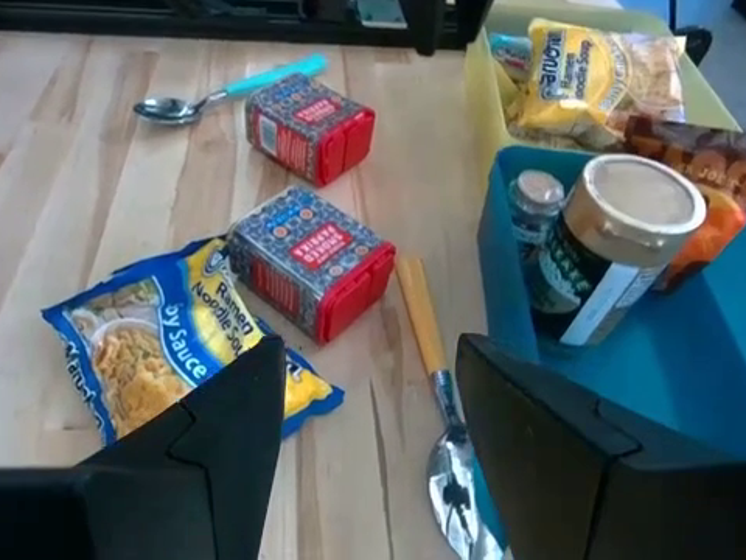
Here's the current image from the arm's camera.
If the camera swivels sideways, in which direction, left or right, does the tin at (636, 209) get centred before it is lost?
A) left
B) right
B
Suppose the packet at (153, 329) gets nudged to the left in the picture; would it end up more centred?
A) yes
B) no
B
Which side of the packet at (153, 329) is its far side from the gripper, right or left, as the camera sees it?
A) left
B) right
A
